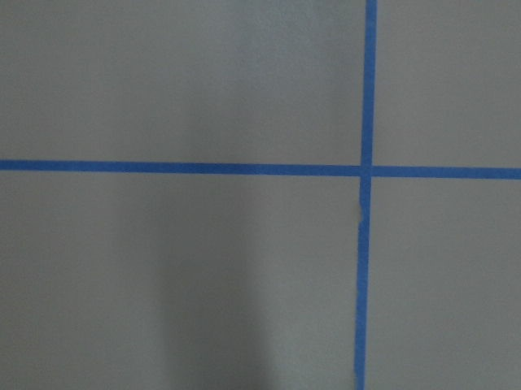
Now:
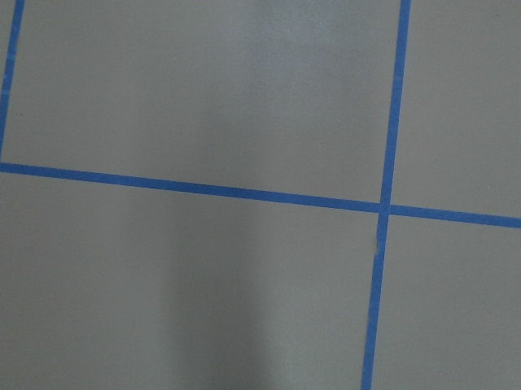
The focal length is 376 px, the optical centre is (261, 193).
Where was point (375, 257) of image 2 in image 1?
[360, 224]
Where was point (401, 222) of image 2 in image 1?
[384, 184]
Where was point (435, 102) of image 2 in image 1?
[413, 48]
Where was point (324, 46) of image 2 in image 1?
out of view
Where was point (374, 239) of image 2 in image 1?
[357, 205]
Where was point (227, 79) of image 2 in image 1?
[181, 41]
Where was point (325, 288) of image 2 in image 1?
[307, 263]
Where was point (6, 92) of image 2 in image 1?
out of view
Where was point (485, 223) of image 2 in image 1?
[478, 178]
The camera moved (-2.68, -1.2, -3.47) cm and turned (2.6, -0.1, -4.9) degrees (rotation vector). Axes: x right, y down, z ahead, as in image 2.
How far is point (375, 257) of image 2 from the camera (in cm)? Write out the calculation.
Same point in image 1: (360, 224)
Lens distortion: small
Corrected for the turn = (360, 224) rotated by (-2.6, 0.1, 4.9) degrees = (357, 250)
Parallax in x = 357 − 375 = -18 px
Pixels from centre = 357 − 261 = 96 px
Depth = (focal length × move right − pixels from centre × move ahead) ÷ parallax = (376 × (-2.68) − 96 × (-3.47)) ÷ (-18) = (-1007.68 − (-333.12)) ÷ (-18) = -674.56 ÷ (-18) = 37.5 cm
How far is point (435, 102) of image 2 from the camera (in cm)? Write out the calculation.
Same point in image 1: (413, 48)
Lens distortion: small
Corrected for the turn = (413, 48) rotated by (-2.6, 0.1, 4.9) degrees = (422, 80)
Parallax in y = 80 − 102 = -22 px
Pixels from centre = 80 − 193 = -113 px
Depth = (focal length × move down − pixels from centre × move ahead) ÷ parallax = (376 × (-1.2) − (-113) × (-3.47)) ÷ (-22) = (-451.2 − 392.11) ÷ (-22) = -843.31 ÷ (-22) = 38.3 cm
